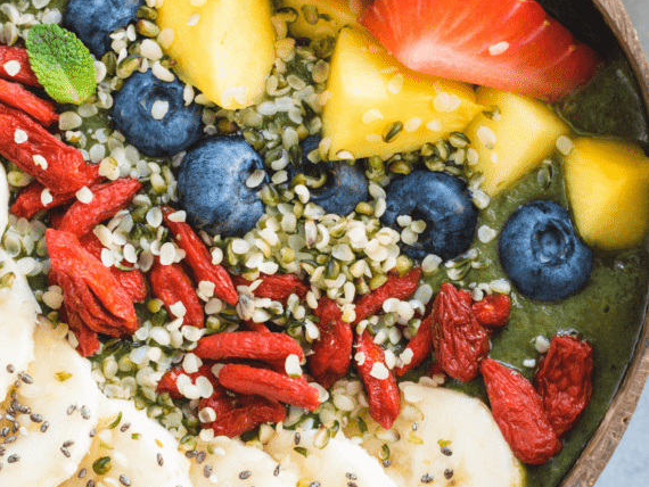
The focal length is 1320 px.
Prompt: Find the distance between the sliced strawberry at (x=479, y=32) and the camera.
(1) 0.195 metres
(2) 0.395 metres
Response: 1

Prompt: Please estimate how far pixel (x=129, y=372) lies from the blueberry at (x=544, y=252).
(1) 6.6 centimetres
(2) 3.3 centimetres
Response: 1

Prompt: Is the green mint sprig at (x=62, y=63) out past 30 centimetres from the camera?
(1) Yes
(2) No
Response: 2

